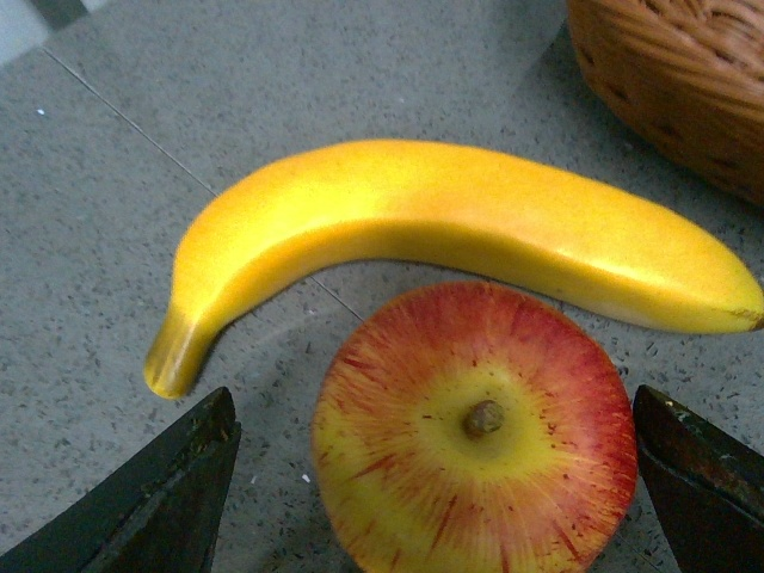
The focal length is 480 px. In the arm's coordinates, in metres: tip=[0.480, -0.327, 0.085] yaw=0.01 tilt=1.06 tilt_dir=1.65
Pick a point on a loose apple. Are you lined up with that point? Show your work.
Loose apple: at (478, 431)
Going straight down, the gripper lands at: (423, 393)
Offset right in the image ~ 0.011 m
Offset up in the image ~ -0.010 m
Image right, in the arm's axes = (cos(yaw), sin(yaw)) = (cos(0.01), sin(0.01)) = (1.000, 0.010)
Image up, in the arm's axes = (-sin(yaw), cos(yaw)) = (-0.010, 1.000)
Move = offset right * image right + offset up * image up = 0.011 * (1.000, 0.010) + (-0.010) * (-0.010, 1.000) = (0.011, -0.010) m
Target = tip + move = (0.480, -0.327) + (0.011, -0.010) = (0.491, -0.337) m
Length of the move = sqrt(0.011**2 + (-0.010)**2) = 0.015 m
Lined up (within 0.02 m)? 0.015 < 0.02, so yes
